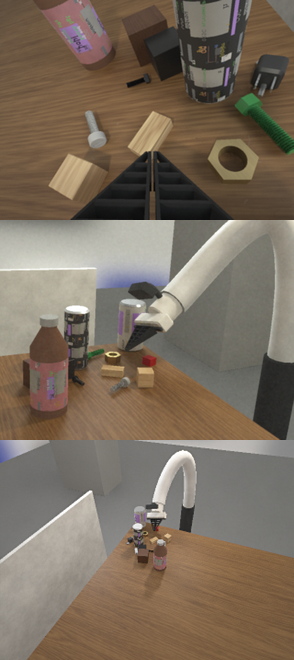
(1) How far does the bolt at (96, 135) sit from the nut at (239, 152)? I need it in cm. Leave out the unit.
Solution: 13.9
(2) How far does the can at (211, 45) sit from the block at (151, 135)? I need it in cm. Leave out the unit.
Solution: 9.5
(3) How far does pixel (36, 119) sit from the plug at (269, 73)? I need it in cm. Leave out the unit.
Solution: 30.6
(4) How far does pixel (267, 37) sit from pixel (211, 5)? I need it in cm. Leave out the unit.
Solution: 16.7
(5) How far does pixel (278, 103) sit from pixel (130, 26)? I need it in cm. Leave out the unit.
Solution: 19.6
